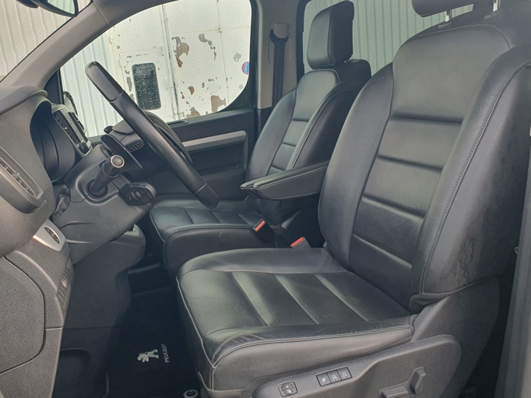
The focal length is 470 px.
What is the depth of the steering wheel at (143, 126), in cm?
98.0
